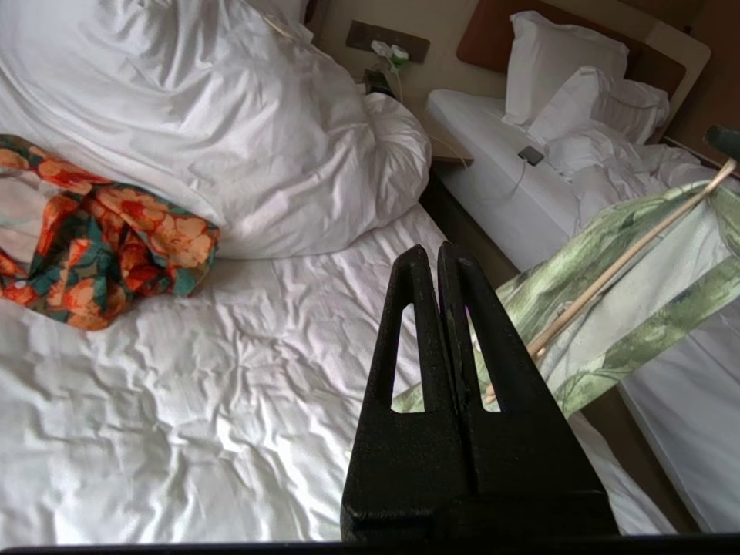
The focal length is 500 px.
What depth does the camera see the spot at pixel <702, 422> at in centimetres? Just the number.
117.5
What is the Euclidean distance between the spot at pixel <173, 438> and the spot at pixel <572, 86> in centimetres? Just the number.
177.2
Is the distance from the camera to the spot at pixel <572, 86> greater than the distance to the spot at pixel <12, 92>? True or false?
True.
Which sits further from the lens, the spot at pixel <11, 177> or the spot at pixel <173, 438>?
spot at pixel <11, 177>
How much distance separates the camera from the spot at pixel <74, 187> in centimetres? Just the number.
70.5
